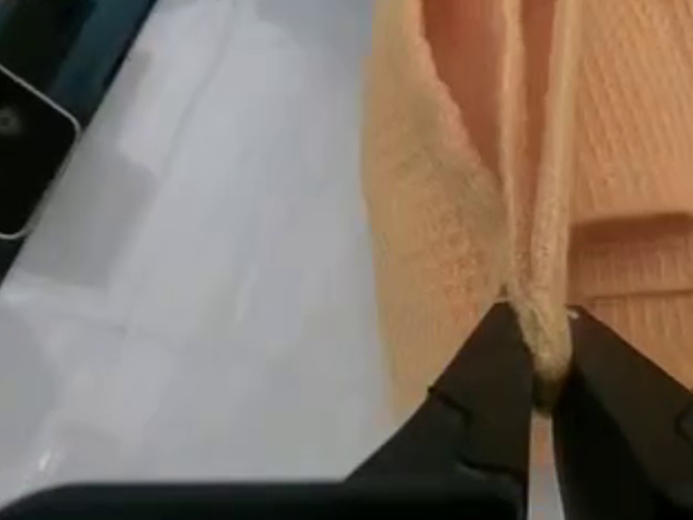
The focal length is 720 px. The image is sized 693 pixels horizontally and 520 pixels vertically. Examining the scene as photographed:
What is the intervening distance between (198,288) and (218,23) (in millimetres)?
95

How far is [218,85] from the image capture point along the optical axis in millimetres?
233

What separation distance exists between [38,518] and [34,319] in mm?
198

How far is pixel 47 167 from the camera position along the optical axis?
0.236 meters

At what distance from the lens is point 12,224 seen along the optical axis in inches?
9.06

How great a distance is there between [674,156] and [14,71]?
0.625 ft

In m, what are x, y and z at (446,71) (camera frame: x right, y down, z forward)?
(0.019, -0.035, 0.131)

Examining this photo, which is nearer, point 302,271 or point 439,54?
point 439,54

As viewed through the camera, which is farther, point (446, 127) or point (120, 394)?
point (120, 394)

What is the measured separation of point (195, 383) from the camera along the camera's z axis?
19.4cm

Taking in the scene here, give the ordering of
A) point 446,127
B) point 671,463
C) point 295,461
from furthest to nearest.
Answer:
point 295,461 → point 446,127 → point 671,463

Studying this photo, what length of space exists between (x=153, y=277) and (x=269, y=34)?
0.276 feet

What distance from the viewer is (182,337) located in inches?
7.91

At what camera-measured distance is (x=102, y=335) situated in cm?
21.2

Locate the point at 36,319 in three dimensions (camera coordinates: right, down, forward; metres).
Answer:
(-0.086, 0.016, 0.224)

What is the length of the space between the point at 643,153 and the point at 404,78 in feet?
0.183

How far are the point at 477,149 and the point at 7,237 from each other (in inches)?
6.34

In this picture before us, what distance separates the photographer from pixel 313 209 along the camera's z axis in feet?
0.656

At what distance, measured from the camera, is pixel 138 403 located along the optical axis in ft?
0.651

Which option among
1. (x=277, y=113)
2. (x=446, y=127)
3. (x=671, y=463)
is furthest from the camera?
(x=277, y=113)

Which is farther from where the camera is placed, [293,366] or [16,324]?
[16,324]

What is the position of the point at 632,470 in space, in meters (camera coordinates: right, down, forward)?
(0.026, 0.019, 0.063)

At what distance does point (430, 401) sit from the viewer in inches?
2.88
